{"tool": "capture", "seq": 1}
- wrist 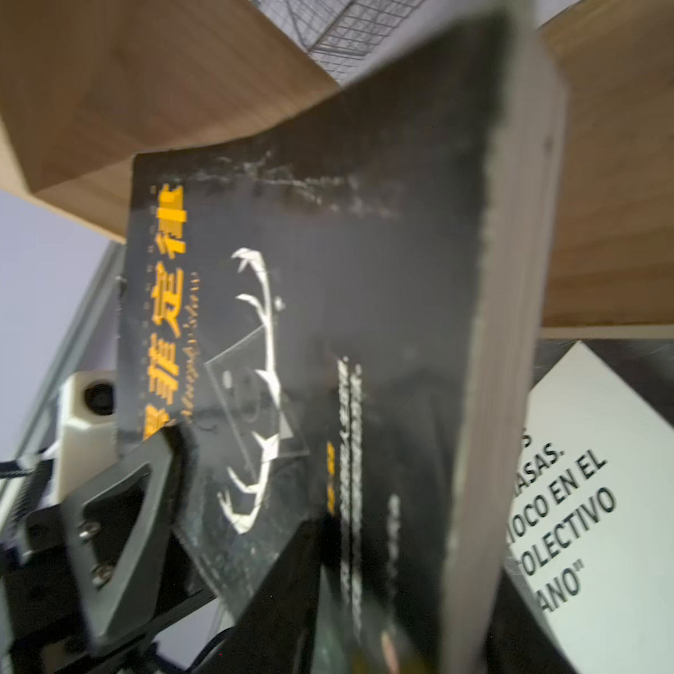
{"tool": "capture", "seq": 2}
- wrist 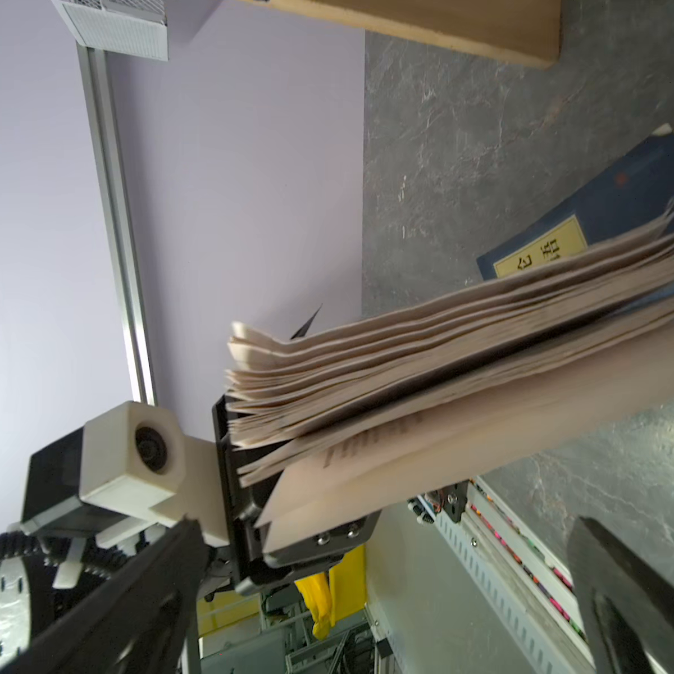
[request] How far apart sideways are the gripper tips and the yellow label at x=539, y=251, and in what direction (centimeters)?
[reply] 12.8 centimetres to the right.
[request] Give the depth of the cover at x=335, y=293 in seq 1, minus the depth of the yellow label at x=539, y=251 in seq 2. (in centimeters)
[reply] -22.5 centimetres.
